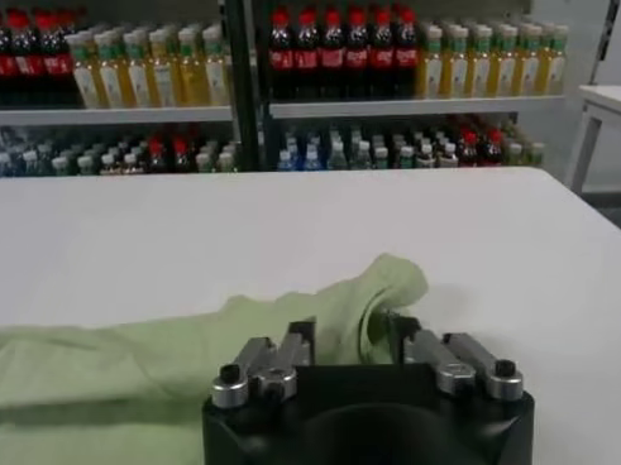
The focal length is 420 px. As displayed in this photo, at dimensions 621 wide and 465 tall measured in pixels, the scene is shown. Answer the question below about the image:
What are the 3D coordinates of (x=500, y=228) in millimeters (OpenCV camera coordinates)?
(198, -5, 417)

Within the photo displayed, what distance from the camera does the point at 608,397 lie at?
0.774 feet

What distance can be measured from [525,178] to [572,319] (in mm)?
273

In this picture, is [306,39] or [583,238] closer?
[583,238]

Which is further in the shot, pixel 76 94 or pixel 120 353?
pixel 76 94

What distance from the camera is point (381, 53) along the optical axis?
1164 mm

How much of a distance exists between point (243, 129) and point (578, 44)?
984 mm

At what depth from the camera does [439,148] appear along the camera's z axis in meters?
1.296

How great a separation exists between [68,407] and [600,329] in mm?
356

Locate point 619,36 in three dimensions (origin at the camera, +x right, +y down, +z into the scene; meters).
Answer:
(1.277, -0.814, 1.605)

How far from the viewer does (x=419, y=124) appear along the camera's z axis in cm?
146.6

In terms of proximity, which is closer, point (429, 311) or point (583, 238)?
point (429, 311)

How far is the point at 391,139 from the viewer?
4.652ft

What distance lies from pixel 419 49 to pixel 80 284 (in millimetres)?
1125

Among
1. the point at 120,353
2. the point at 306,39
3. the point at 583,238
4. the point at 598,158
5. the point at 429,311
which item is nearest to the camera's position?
the point at 120,353

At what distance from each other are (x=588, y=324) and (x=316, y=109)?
1.014 metres

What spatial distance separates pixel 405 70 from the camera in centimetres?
119.6

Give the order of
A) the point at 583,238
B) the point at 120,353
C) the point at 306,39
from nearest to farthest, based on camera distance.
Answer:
1. the point at 120,353
2. the point at 583,238
3. the point at 306,39

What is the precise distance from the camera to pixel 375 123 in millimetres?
1475

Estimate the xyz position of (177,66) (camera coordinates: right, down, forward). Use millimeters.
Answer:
(-375, -472, 1207)

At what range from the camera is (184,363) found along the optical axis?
0.268m

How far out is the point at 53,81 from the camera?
122.0 centimetres

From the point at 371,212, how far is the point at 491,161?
3.223ft
